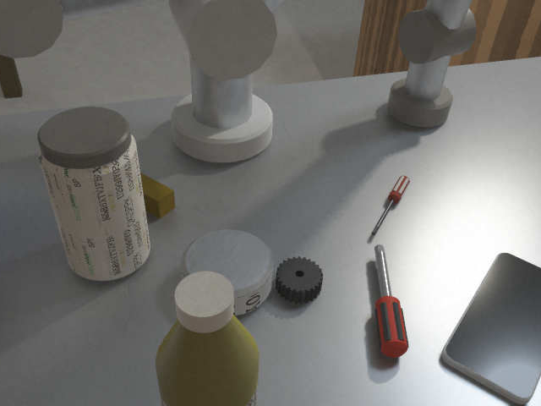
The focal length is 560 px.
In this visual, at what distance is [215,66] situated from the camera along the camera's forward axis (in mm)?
600

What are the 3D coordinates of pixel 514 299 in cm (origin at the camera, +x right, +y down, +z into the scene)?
(23.1, 9.1, 52.8)

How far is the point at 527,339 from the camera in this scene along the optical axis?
49.4 cm

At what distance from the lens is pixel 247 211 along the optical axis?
61.6cm

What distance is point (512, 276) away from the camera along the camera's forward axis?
55.0 cm

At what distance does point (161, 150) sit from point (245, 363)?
433 millimetres

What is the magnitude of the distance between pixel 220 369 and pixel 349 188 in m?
0.392

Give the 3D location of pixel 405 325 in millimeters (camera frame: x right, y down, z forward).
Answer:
(119, 107, 491)

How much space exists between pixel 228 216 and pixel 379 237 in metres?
0.164

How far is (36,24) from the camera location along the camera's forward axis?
585 mm

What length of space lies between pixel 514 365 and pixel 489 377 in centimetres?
2.7

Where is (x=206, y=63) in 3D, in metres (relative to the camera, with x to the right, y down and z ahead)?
(-0.068, -0.148, 0.594)

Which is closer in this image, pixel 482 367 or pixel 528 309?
pixel 482 367

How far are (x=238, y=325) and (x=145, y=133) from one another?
46.2 cm

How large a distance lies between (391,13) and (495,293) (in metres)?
1.480

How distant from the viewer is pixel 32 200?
61.5cm

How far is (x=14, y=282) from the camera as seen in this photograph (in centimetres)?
52.9

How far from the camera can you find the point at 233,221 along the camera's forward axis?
60.4 centimetres

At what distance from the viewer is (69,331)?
1.609ft
